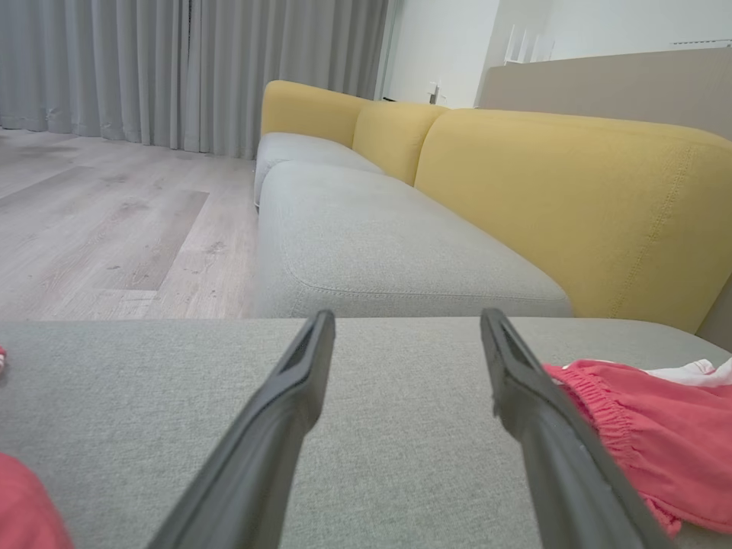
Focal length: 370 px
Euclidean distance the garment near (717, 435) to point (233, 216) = 185 cm.
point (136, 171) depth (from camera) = 229 cm.
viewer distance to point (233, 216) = 181 cm.
